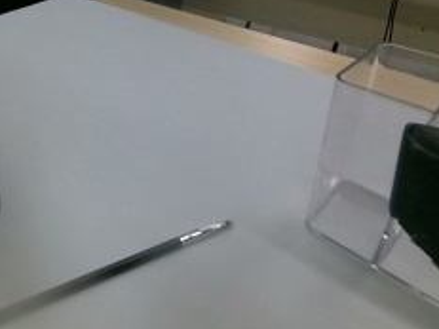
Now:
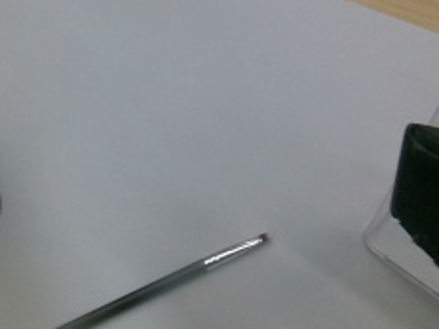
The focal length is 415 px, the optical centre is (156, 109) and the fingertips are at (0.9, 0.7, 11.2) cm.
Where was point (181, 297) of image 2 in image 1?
[161, 265]
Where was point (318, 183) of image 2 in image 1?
[269, 186]
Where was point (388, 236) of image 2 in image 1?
[324, 220]
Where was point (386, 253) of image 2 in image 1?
[323, 231]
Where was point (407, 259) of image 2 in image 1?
[340, 235]
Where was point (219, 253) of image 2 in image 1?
[191, 233]
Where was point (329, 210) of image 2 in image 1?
[278, 204]
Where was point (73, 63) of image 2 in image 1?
[69, 106]
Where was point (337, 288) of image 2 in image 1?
[284, 256]
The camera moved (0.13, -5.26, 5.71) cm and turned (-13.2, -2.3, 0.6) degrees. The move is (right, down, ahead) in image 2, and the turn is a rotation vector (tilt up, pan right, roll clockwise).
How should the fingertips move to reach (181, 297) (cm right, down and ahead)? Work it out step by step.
Same point in image 1: (161, 265)
Lens distortion: small
With the camera's turn undone = (161, 265) rotated by (13.2, 2.3, -0.6) degrees = (178, 163)
Disparity in y = 163 - 297 = -134 px
Pixels from centre = 163 - 109 = 54 px
Depth = (focal length · move down - pixels from centre · move ahead) / disparity = (415 · (-5.26) - 54 · 5.71) / (-134) = (-2182.9 - 308.34) / (-134) = -2491.24 / (-134) = 18.6 cm
Right of the camera = (x - centre x) · depth / focal length = (181 - 156) · 18.6 / 415 = 1.1 cm
Down from the camera = (y - centre y) · depth / focal length = (297 - 109) · 18.6 / 415 = 8.4 cm
From the fingertips = (right, down, depth) - fingertips = (1.1, 8.4, 18.6) - (0.9, 0.7, 11.2) = (0.2, 7.7, 7.4) cm
Would the fingertips close on that exact spot? no
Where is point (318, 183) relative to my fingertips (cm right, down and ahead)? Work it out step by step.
Same point in image 1: (269, 186)
Lens distortion: small
With the camera's turn undone = (269, 186) rotated by (13.2, 2.3, -0.6) degrees = (286, 89)
Disparity in y = 89 - 183 = -94 px
Pixels from centre = 89 - 109 = -20 px
Depth = (focal length · move down - pixels from centre · move ahead) / disparity = (415 · (-5.26) - (-20) · 5.71) / (-94) = (-2182.9 - (-114.2)) / (-94) = -2068.7 / (-94) = 22.0 cm
Right of the camera = (x - centre x) · depth / focal length = (318 - 156) · 22.0 / 415 = 8.6 cm
Down from the camera = (y - centre y) · depth / focal length = (183 - 109) · 22.0 / 415 = 3.9 cm
From the fingertips = (right, down, depth) - fingertips = (8.6, 3.9, 22.0) - (0.9, 0.7, 11.2) = (7.7, 3.2, 10.8) cm
Would the fingertips close on that exact spot? no
